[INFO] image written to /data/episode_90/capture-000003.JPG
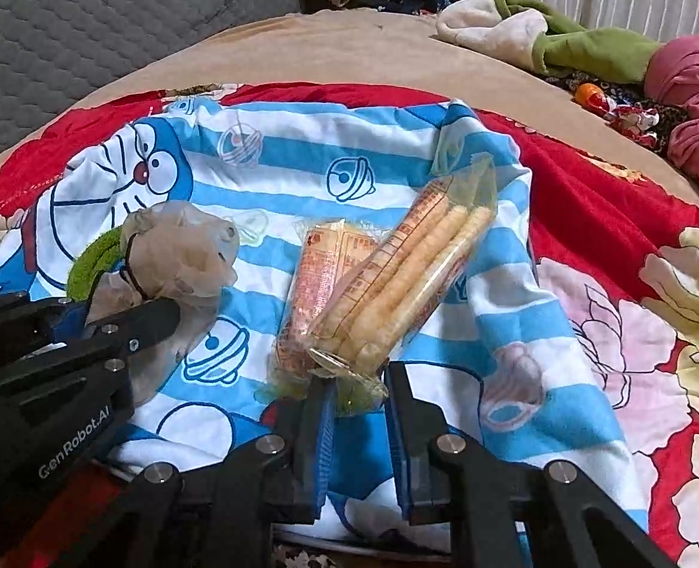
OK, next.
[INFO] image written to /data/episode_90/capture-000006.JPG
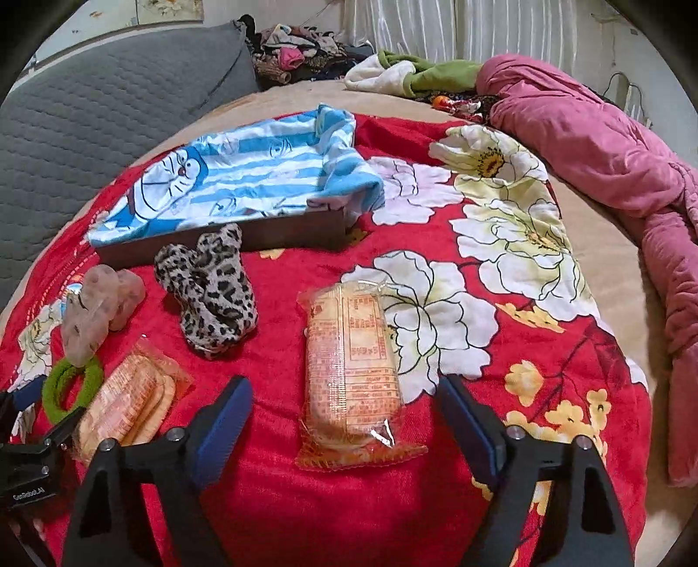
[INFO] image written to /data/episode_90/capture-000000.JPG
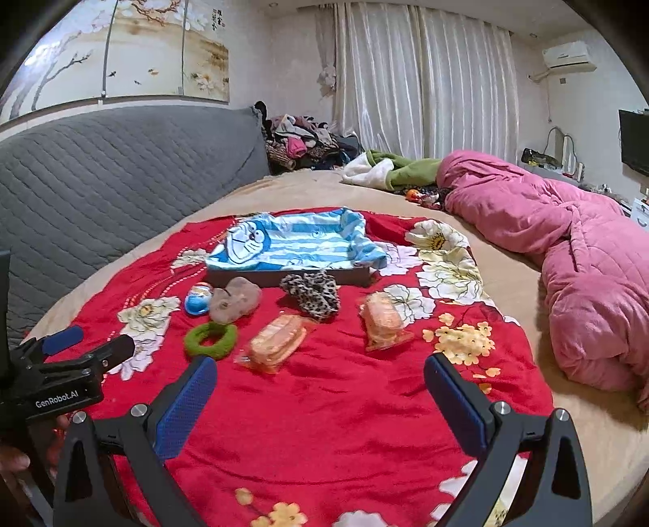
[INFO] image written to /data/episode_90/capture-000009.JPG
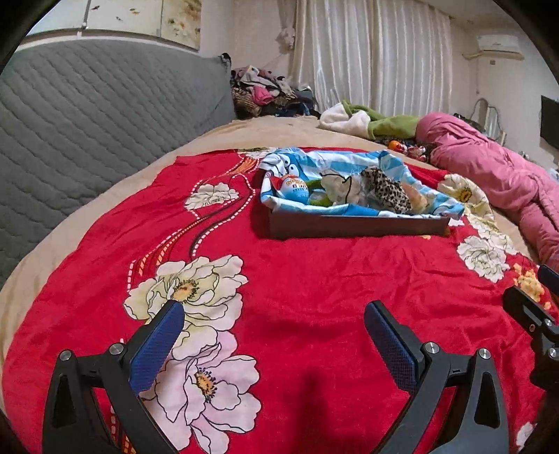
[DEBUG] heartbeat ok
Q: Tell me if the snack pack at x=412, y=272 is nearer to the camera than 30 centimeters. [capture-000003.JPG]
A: Yes
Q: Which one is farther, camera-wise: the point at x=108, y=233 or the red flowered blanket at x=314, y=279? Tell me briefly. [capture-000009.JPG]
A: Probably the point at x=108, y=233.
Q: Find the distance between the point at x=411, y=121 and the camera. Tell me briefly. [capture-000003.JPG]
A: Roughly 23.0 centimeters.
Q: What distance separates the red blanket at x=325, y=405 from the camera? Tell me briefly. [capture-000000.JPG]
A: 22.2 centimeters or so.
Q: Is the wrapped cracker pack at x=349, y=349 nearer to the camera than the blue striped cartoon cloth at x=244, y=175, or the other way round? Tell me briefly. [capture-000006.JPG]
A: Closer: the wrapped cracker pack
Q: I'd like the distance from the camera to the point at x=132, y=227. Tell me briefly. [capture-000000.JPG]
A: About 69.4 centimeters.
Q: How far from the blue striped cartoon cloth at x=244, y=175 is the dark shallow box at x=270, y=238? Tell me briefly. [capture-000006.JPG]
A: 17.7 centimeters
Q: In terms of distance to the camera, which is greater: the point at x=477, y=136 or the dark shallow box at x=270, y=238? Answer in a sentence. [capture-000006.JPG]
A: That would be the point at x=477, y=136.
